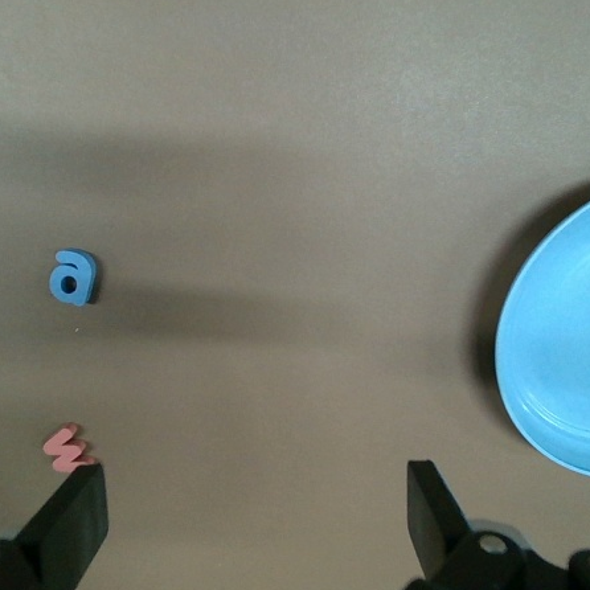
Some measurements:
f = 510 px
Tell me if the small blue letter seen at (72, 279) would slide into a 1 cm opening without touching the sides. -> no
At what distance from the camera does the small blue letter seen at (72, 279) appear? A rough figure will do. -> 31 cm
